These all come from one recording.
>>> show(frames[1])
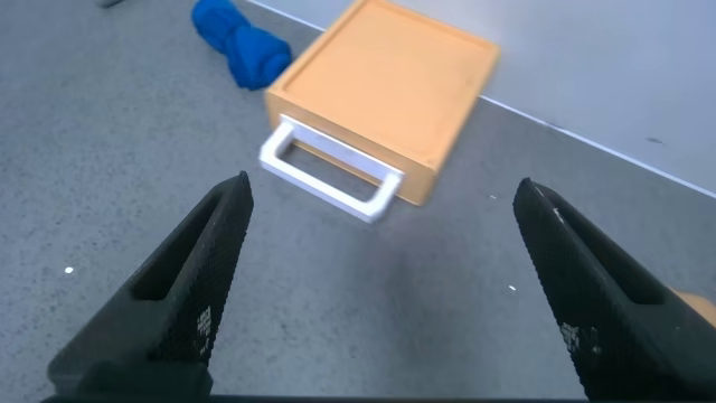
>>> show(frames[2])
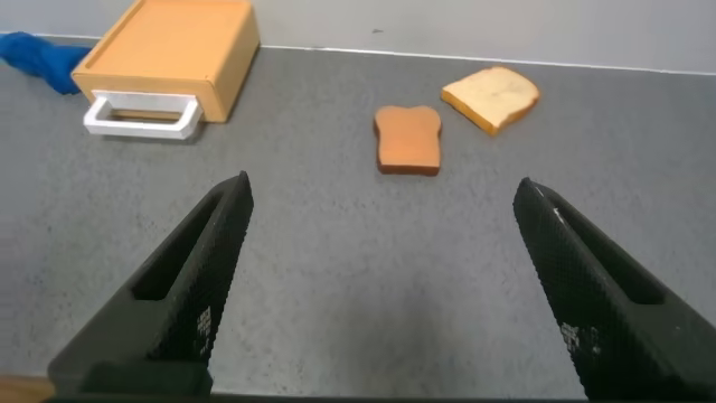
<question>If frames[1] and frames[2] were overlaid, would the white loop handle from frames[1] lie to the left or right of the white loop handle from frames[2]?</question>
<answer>right</answer>
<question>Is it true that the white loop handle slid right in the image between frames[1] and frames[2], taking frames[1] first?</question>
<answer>no</answer>
